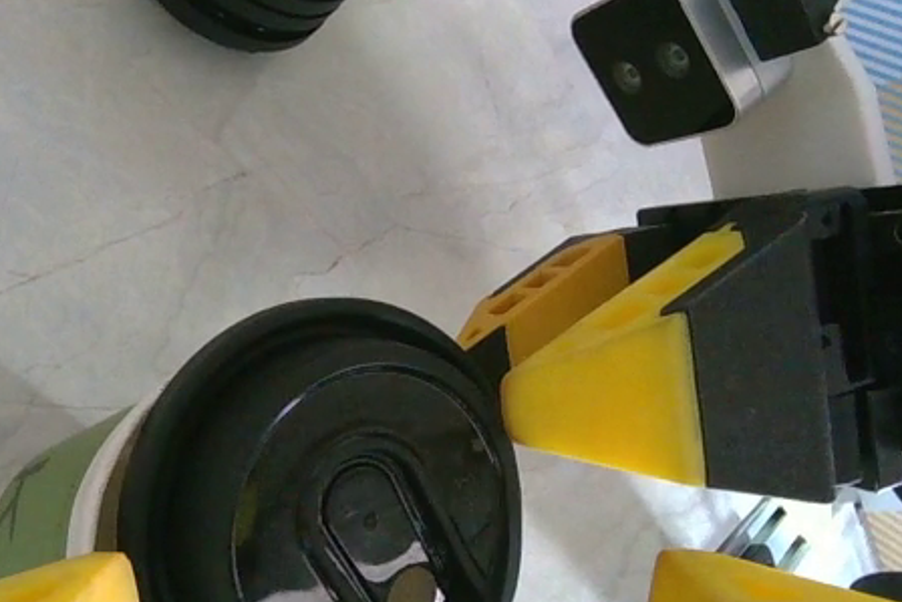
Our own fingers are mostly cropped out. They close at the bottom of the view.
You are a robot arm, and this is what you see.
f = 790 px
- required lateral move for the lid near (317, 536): left
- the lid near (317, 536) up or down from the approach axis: down
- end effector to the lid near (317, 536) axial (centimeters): 3.9
